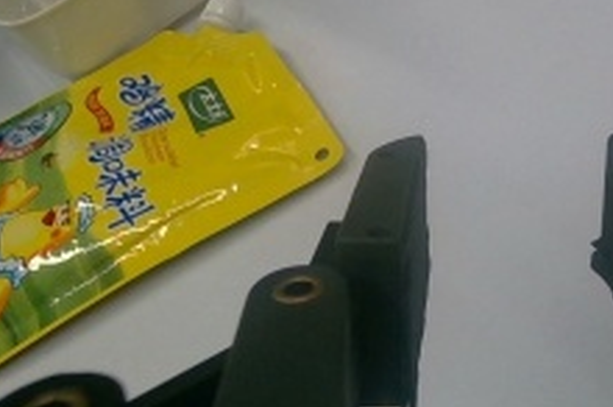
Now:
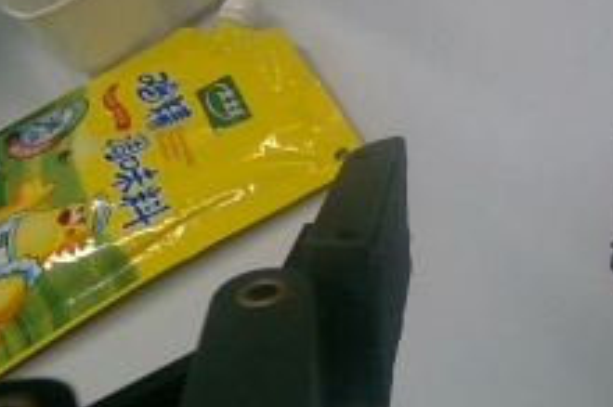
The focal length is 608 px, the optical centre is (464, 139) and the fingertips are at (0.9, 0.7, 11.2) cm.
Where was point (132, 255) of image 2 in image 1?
[116, 254]
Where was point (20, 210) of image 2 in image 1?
[4, 212]
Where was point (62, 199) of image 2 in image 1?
[46, 201]
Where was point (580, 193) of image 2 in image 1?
[560, 193]
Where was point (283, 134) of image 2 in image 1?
[265, 136]
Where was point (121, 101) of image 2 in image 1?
[103, 104]
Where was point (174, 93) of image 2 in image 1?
[156, 96]
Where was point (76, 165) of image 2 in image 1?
[60, 168]
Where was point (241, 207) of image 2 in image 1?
[223, 207]
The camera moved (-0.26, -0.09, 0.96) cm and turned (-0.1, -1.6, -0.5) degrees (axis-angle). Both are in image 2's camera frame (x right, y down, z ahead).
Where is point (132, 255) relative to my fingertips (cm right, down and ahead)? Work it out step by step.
Same point in image 1: (116, 254)
Lens distortion: small
Corrected for the turn = (116, 254) rotated by (0.1, 1.6, 0.5) degrees = (137, 248)
Disparity in y = 248 − 255 = -7 px, too small to triangulate
Depth by eye ≈ 24.1 cm
Right of the camera = (x − centre x) × depth / focal length = (132 − 464) × 24.1 / 608 = -13.2 cm
Down from the camera = (y − centre y) × depth / focal length = (255 − 139) × 24.1 / 608 = 4.6 cm
From the fingertips = (right, down, depth) − fingertips = (-13.2, 4.6, 24.1) − (0.9, 0.7, 11.2) = (-14.1, 3.9, 12.9) cm
Would closing now pinch that exact spot? no
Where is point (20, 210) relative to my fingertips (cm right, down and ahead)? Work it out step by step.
Same point in image 1: (4, 212)
Lens distortion: small, but the point shifts too little to triangulate reliably
Depth by eye ≈ 25.9 cm
Right of the camera ≈ -19.1 cm
Down from the camera ≈ 3.1 cm
From the fingertips = (right, down, depth) − fingertips = (-19.1, 3.1, 25.9) − (0.9, 0.7, 11.2) = (-20.0, 2.4, 14.7) cm
Would closing now pinch that exact spot? no
